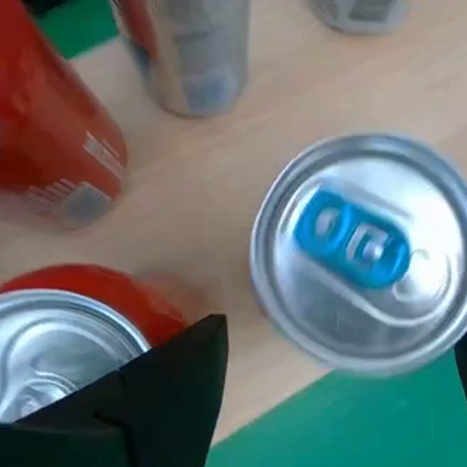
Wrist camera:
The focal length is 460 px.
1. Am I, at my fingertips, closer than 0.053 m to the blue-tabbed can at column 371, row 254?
yes
